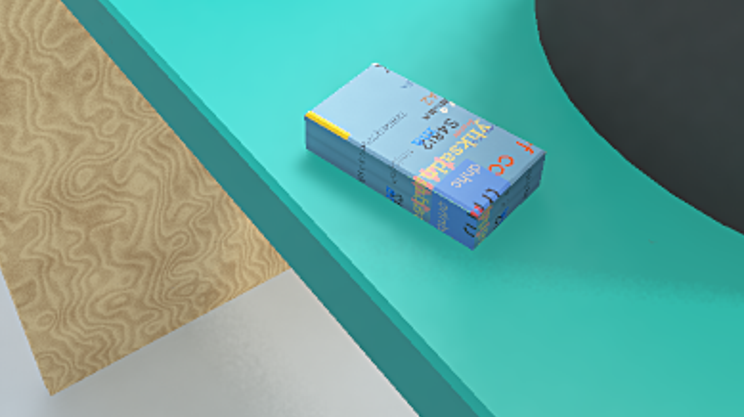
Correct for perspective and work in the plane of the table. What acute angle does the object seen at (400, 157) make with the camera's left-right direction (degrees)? 40 deg
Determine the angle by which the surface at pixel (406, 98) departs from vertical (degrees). 90 deg
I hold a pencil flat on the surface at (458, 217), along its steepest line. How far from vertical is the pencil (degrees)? 1 deg
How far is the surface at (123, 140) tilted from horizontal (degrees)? 90 deg
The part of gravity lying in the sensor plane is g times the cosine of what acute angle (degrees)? 47 deg
